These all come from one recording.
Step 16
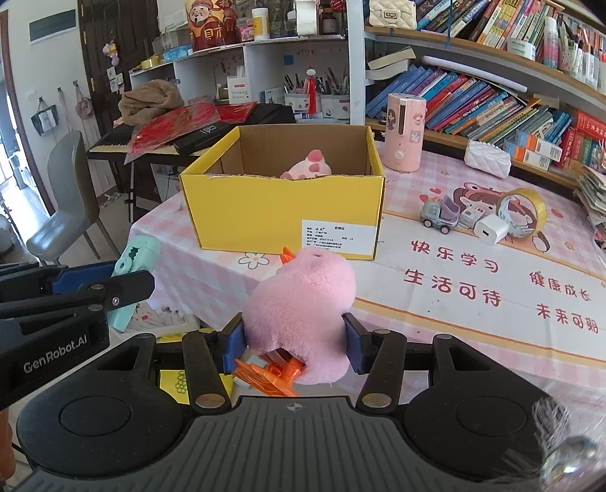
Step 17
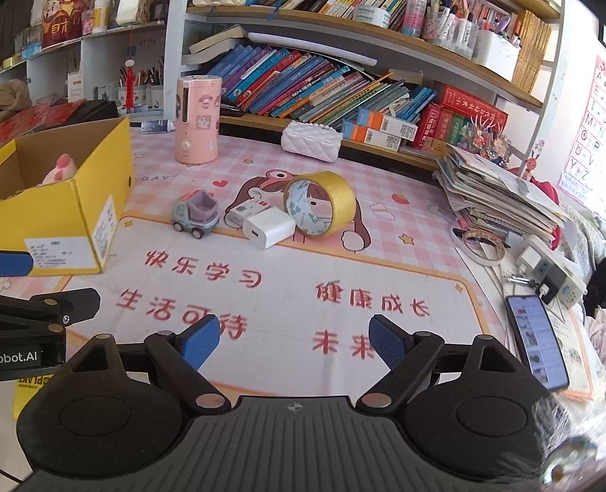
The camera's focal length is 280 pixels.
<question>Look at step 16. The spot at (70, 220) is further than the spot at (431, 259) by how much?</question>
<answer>81.1 centimetres</answer>
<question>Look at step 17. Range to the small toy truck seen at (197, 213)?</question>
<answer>32.0 centimetres</answer>
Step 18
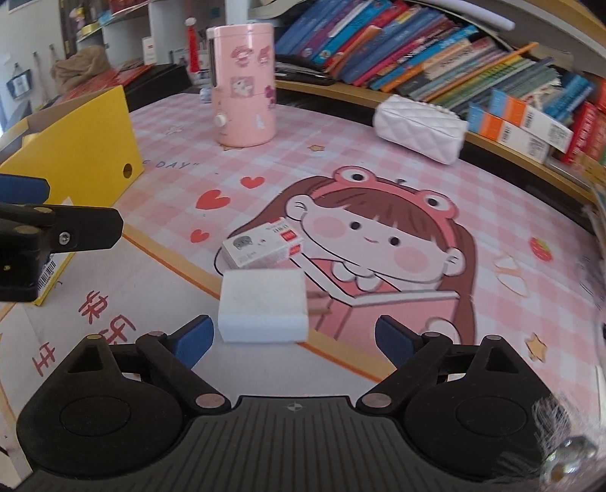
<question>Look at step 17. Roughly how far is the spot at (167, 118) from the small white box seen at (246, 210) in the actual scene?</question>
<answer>46.8 centimetres</answer>
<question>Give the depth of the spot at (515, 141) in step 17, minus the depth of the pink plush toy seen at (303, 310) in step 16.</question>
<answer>56.2 centimetres</answer>
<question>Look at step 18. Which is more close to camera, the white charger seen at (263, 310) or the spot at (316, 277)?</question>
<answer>The white charger seen at (263, 310)</answer>
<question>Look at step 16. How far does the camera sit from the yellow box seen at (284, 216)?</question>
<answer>33.4 centimetres</answer>
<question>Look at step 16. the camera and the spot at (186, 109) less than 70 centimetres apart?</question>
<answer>No</answer>
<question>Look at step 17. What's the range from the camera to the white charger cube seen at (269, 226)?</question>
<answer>33.4 centimetres</answer>
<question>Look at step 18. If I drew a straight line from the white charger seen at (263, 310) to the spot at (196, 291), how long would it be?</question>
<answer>6.5 centimetres</answer>
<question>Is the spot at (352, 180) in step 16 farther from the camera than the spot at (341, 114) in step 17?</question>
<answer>No</answer>
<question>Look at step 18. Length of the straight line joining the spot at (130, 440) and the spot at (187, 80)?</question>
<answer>80.5 centimetres</answer>
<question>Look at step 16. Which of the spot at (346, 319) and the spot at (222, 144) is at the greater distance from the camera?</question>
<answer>The spot at (222, 144)</answer>
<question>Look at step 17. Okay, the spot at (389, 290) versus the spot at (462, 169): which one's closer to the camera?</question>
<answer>The spot at (389, 290)</answer>
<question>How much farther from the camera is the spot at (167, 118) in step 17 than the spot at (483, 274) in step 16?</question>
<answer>30.5 centimetres</answer>
